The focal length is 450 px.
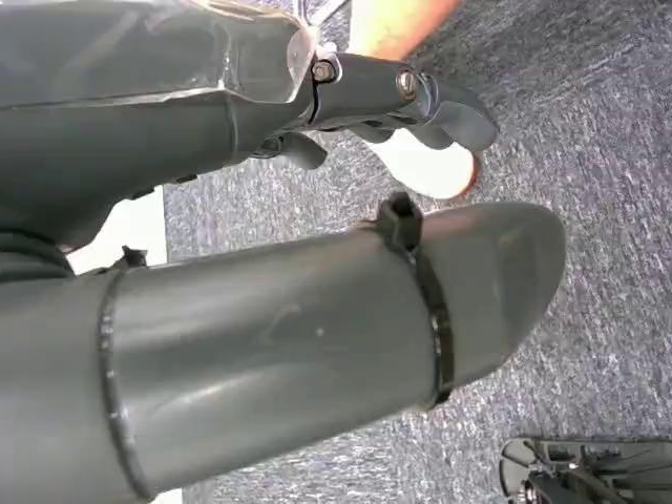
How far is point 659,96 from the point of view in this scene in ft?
1.647

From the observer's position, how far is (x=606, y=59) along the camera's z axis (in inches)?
21.55

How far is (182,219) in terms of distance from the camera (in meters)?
1.195

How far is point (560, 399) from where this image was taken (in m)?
0.544

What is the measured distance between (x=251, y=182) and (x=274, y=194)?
0.085m

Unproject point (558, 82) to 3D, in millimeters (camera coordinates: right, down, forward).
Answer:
(305, -233, 588)

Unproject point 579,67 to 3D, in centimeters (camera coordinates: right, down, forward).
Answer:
(32.6, -24.8, 57.0)

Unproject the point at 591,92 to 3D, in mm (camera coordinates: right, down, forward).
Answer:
(335, -209, 556)

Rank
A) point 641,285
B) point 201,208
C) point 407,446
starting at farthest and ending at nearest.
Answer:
1. point 201,208
2. point 407,446
3. point 641,285

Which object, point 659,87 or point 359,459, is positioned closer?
point 659,87

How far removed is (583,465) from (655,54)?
505 mm

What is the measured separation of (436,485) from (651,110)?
0.584m

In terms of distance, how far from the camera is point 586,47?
565 mm

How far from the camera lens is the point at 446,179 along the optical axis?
667 millimetres

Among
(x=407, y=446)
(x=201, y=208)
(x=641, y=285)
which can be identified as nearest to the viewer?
(x=641, y=285)

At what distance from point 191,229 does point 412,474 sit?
30.97 inches

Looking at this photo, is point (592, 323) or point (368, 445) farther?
point (368, 445)

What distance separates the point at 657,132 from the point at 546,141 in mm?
133

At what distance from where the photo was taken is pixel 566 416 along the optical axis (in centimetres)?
53.7

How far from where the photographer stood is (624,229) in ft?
1.691

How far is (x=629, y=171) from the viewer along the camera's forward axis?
1.700ft

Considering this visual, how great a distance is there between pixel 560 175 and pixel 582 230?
0.081m

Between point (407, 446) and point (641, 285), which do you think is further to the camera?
point (407, 446)
